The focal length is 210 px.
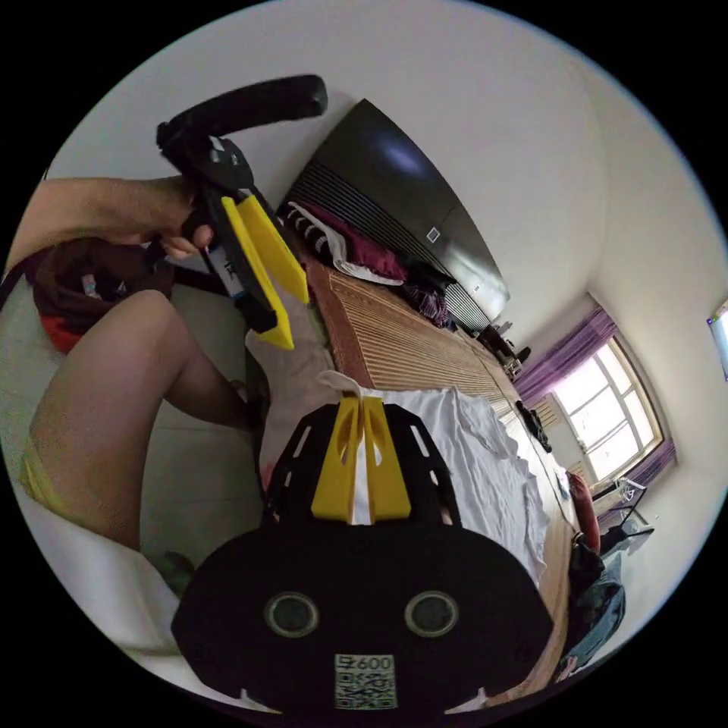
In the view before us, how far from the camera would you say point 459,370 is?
3.088 feet

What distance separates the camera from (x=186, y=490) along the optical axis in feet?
2.161

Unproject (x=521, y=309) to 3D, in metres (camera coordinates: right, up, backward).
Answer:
(2.580, 1.009, -2.764)

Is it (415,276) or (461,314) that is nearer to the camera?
(415,276)

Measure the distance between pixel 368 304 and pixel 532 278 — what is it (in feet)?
9.896

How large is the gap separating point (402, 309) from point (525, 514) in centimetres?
97.5

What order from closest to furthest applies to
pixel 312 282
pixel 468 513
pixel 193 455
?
pixel 468 513 → pixel 312 282 → pixel 193 455

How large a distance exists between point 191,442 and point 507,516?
1259 mm

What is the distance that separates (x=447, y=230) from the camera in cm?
131.4

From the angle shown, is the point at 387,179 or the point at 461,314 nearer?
the point at 387,179

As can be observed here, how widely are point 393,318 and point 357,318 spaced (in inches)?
9.57

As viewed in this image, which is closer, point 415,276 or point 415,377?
point 415,377

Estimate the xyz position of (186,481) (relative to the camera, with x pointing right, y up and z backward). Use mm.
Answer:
(-753, -473, -681)

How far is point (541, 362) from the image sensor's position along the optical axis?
12.820 ft

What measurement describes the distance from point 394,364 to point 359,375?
0.174 meters

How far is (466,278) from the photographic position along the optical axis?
1.777 meters

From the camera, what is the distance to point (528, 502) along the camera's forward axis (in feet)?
1.820

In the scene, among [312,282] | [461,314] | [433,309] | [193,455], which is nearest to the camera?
[312,282]

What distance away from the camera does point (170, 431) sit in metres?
0.745

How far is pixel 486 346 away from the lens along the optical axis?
264.6 centimetres

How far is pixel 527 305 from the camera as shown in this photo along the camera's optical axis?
2743 millimetres

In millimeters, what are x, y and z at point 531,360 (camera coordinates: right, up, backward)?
(4066, 282, -4127)

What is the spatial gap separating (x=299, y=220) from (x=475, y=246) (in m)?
1.576
